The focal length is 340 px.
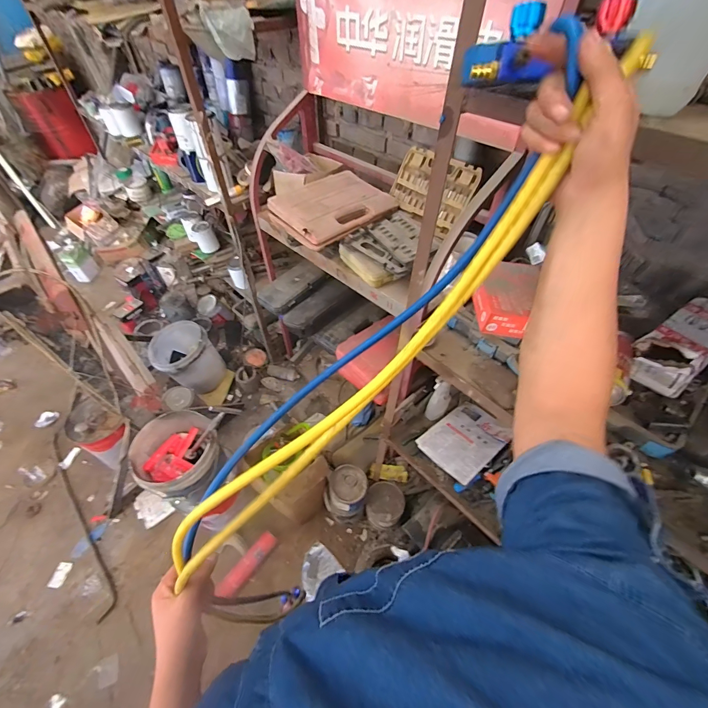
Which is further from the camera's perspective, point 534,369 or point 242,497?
point 242,497

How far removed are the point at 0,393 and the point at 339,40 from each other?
247.2 cm

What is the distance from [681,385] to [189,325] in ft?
6.319

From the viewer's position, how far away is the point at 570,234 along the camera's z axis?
12.71 inches

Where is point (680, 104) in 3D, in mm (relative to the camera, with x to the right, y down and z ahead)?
(370, -285, 401)

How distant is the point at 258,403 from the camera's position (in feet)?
6.149

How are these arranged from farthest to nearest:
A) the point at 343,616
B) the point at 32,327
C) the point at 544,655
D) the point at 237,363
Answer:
the point at 237,363
the point at 32,327
the point at 343,616
the point at 544,655

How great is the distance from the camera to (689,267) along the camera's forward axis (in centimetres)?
76.1

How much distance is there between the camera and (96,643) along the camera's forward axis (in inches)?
48.26

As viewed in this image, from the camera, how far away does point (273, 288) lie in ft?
4.529

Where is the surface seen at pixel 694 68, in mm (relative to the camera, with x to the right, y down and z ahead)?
(364, -307, 378)

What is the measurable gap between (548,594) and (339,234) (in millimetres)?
880

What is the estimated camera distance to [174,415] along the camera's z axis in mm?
1196

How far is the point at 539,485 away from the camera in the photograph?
279 mm

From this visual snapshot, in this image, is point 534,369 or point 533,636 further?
point 534,369

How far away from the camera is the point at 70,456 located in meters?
1.683

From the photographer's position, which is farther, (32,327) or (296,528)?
(296,528)

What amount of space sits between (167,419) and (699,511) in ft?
4.500

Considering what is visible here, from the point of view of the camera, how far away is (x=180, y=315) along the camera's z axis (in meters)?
2.087

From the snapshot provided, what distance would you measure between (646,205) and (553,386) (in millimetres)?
683

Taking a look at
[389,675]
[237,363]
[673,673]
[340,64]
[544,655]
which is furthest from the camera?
[237,363]

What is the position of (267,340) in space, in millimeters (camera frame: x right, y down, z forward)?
(-483, -76, 1861)

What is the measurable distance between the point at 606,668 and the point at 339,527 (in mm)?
1429
